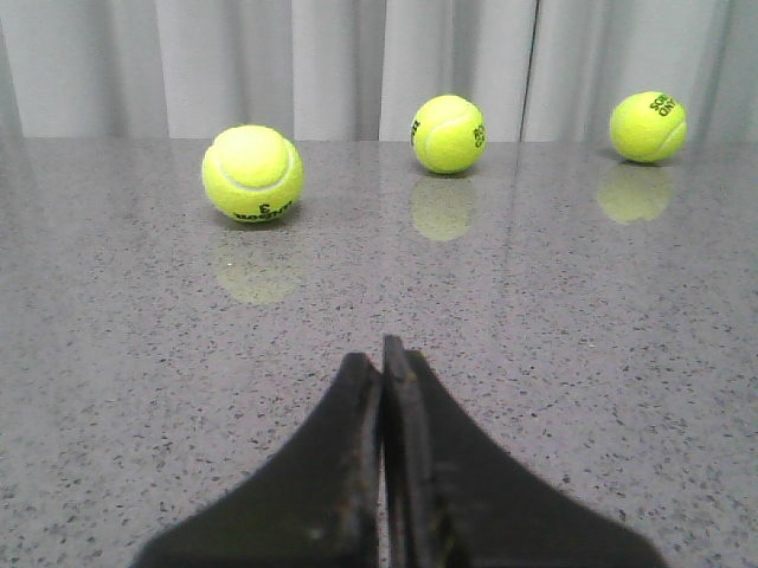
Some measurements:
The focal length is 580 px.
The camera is 155mm above the tabletop.
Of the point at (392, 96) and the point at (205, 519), the point at (205, 519) is higher.
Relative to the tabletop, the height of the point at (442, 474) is 99mm.
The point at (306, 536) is 105mm above the tabletop.
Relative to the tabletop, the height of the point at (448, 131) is 45mm.
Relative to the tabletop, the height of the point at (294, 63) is 85mm.
